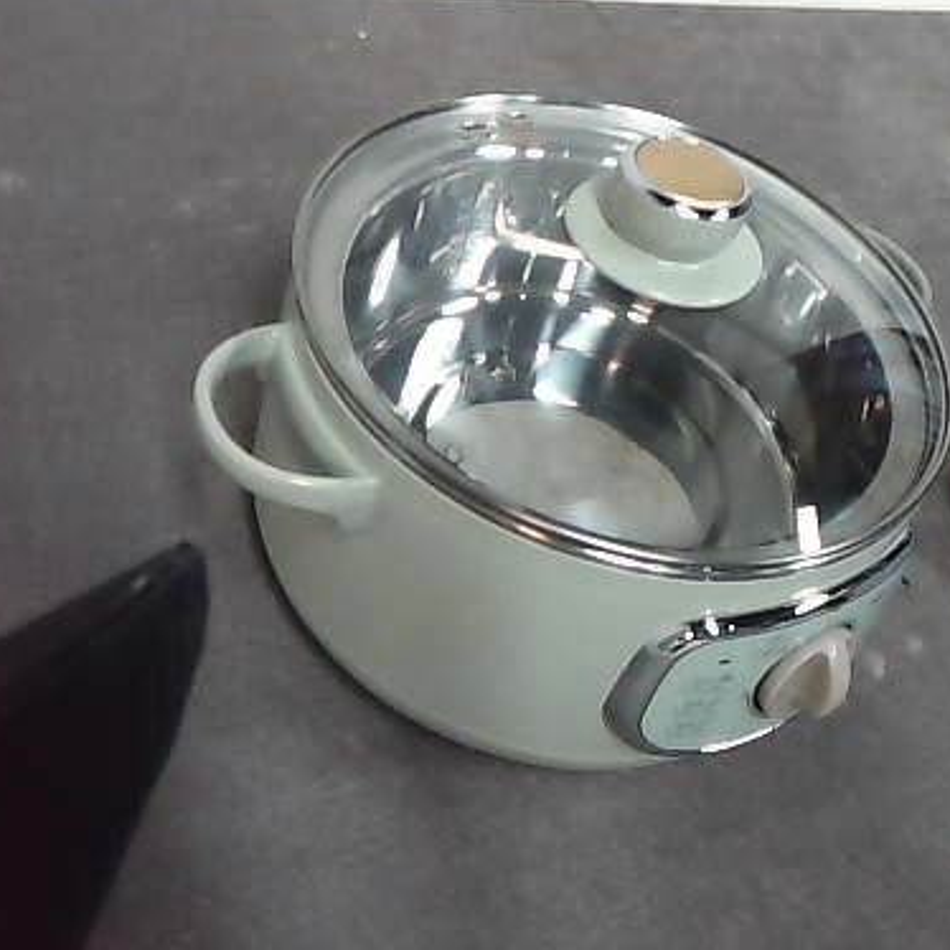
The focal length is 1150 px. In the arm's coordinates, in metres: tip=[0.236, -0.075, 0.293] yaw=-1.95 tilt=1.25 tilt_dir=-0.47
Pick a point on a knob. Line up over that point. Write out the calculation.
Knob: at (811, 682)
Where the gripper would land: below the image
Error right in the image ≈ 0.120 m
Error up in the image ≈ 0.128 m
Image right, in the arm's axes = (cos(yaw), sin(yaw)) = (cos(-1.95), sin(-1.95)) = (-0.370, -0.929)
Image up, in the arm's axes = (-sin(yaw), cos(yaw)) = (0.929, -0.370)
Move = error right × image right + error up × image up = 0.120 × (-0.370, -0.929) + 0.128 × (0.929, -0.370) = (0.075, -0.159) m
Target = tip + move = (0.236, -0.075) + (0.075, -0.159) = (0.311, -0.234) m
Distance to move = √(0.075² + (-0.159)²) = 0.176 m
Lined up already (within 0.02 m)? 0.176 ≥ 0.02, so no
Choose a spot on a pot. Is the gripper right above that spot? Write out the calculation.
Pot: at (608, 405)
Where the gripper would land: below the image
Error right in the image ≈ 0.073 m
Error up in the image ≈ 0.311 m
Image right, in the arm's axes = (cos(yaw), sin(yaw)) = (cos(-1.95), sin(-1.95)) = (-0.370, -0.929)
Image up, in the arm's axes = (-sin(yaw), cos(yaw)) = (0.929, -0.370)
Move = error right × image right + error up × image up = 0.073 × (-0.370, -0.929) + 0.311 × (0.929, -0.370) = (0.262, -0.183) m
Target = tip + move = (0.236, -0.075) + (0.262, -0.183) = (0.498, -0.258) m
Distance to move = √(0.262² + (-0.183)²) = 0.320 m
Lined up (within 0.02 m)? 0.320 ≥ 0.02, so no
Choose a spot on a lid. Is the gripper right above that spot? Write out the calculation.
Lid: at (613, 334)
Where the gripper would land: below the image
Error right in the image ≈ 0.064 m
Error up in the image ≈ 0.314 m
Image right, in the arm's axes = (cos(yaw), sin(yaw)) = (cos(-1.95), sin(-1.95)) = (-0.370, -0.929)
Image up, in the arm's axes = (-sin(yaw), cos(yaw)) = (0.929, -0.370)
Move = error right × image right + error up × image up = 0.064 × (-0.370, -0.929) + 0.314 × (0.929, -0.370) = (0.268, -0.176) m
Target = tip + move = (0.236, -0.075) + (0.268, -0.176) = (0.504, -0.251) m
Distance to move = √(0.268² + (-0.176)²) = 0.321 m
Lined up (within 0.02 m)? 0.321 ≥ 0.02, so no
